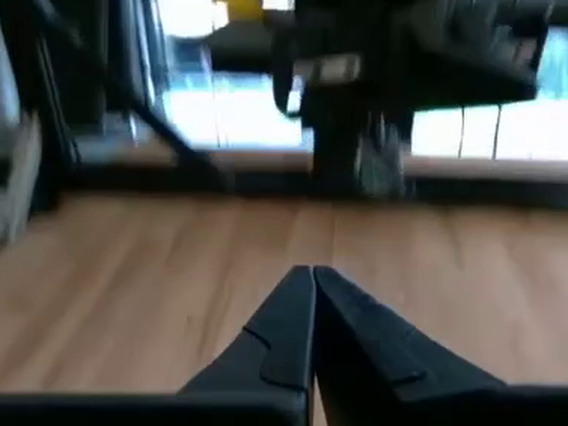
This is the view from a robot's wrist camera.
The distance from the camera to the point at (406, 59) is 26.0 cm.
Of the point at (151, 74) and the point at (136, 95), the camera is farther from the point at (151, 74).
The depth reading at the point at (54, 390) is 35.2 cm.
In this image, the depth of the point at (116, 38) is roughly 258.2 cm.
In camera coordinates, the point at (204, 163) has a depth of 59.0 cm.
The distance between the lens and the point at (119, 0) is 251.2 cm.
